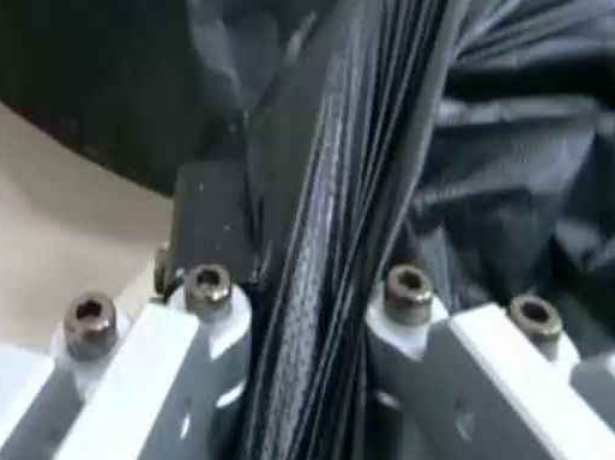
farther one between the point at (366, 158) and the point at (205, 108) - The point at (205, 108)
viewer distance to the point at (56, 56) - 34.9 centimetres
distance camera to the point at (281, 23) - 41.4 centimetres
distance camera to the point at (61, 23) - 34.4 centimetres
closer: the point at (97, 83) or the point at (231, 209) - The point at (231, 209)
the point at (231, 209) ↔ the point at (61, 23) distance - 28.5 centimetres
